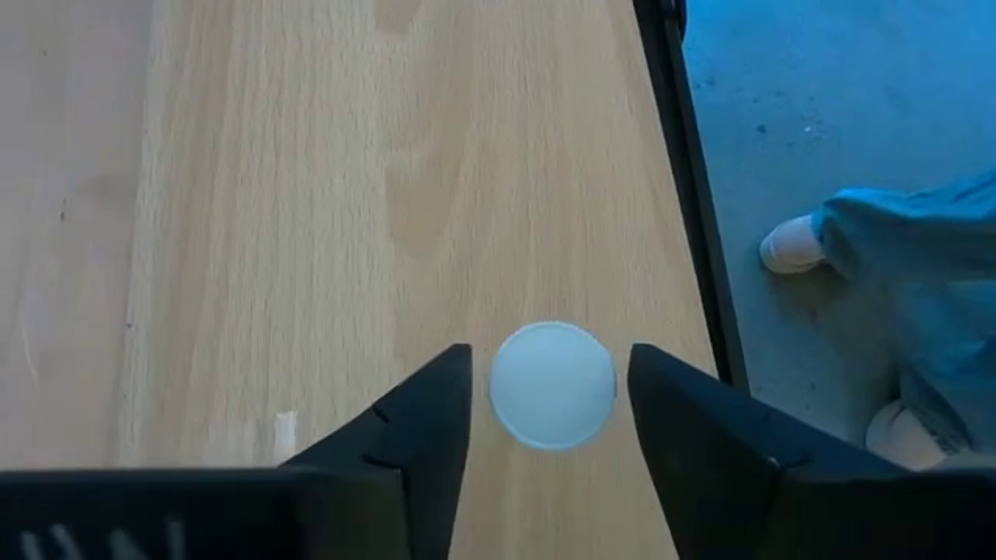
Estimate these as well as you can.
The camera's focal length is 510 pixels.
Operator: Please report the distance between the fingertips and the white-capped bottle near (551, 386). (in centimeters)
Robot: 0.6 cm.
